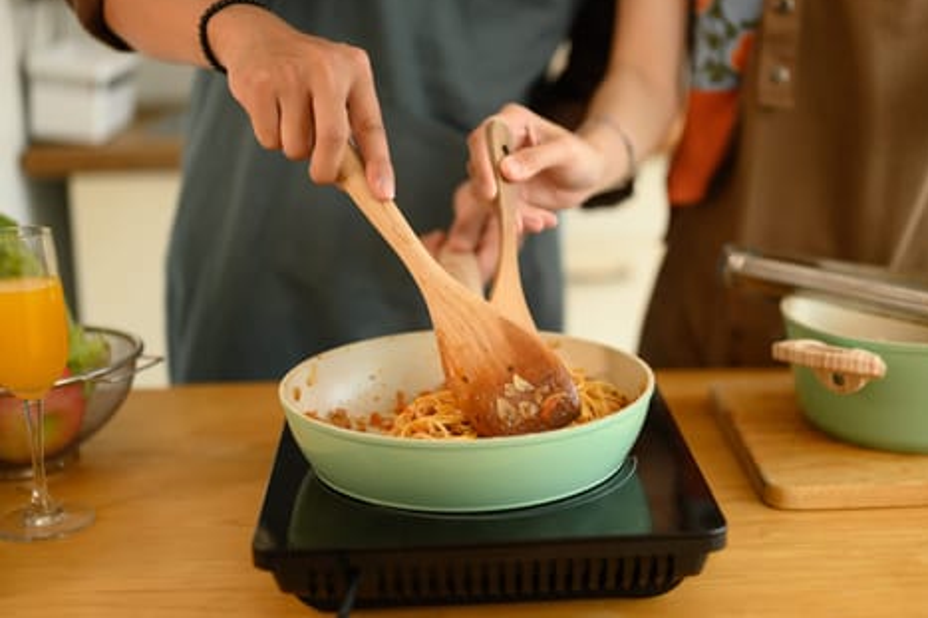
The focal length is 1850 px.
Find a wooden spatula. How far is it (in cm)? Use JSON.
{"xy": [473, 334], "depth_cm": 134.3}
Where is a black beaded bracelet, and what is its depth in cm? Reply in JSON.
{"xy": [207, 20], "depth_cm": 140.9}
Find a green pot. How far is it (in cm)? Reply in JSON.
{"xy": [913, 382], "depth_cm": 139.6}
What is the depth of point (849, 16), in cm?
167.2
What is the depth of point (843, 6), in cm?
167.4
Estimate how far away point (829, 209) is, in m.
1.744
